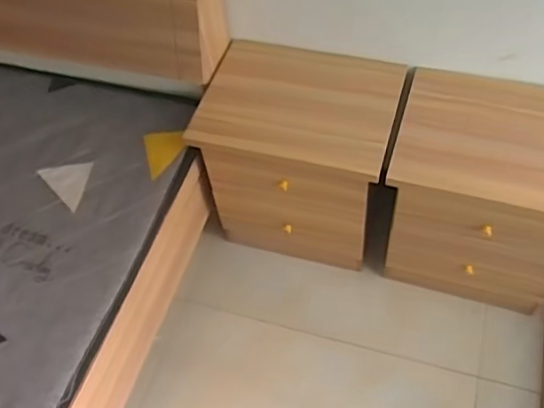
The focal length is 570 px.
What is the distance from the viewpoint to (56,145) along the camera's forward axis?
1467 mm

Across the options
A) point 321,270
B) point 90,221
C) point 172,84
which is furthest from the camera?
point 321,270

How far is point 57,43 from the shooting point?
159.6 cm

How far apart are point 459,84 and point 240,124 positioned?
54.6 cm

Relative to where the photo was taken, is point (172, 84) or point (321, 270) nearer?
point (172, 84)

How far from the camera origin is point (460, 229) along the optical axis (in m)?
1.37

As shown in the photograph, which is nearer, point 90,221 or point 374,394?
point 90,221

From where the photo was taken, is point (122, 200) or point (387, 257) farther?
point (387, 257)

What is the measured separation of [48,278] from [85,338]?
186 millimetres

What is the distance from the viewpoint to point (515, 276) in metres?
1.38

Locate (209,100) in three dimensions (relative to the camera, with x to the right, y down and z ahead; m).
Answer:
(-0.152, -0.254, 1.402)

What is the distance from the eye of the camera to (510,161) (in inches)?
50.65

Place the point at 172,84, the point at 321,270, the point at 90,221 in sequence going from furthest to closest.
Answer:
the point at 321,270, the point at 172,84, the point at 90,221

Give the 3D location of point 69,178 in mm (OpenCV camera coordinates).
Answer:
(-487, -61, 1388)

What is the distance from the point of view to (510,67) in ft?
4.61

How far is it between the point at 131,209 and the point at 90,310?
255 millimetres

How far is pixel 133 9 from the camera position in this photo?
1427 mm

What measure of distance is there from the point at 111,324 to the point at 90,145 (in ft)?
1.63

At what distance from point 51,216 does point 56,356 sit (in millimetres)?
350

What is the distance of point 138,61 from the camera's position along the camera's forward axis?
1491 mm

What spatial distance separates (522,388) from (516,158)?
0.63m

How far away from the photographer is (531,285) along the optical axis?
136.9 cm

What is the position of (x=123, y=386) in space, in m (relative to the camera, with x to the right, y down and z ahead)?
(-0.340, 0.419, 1.320)
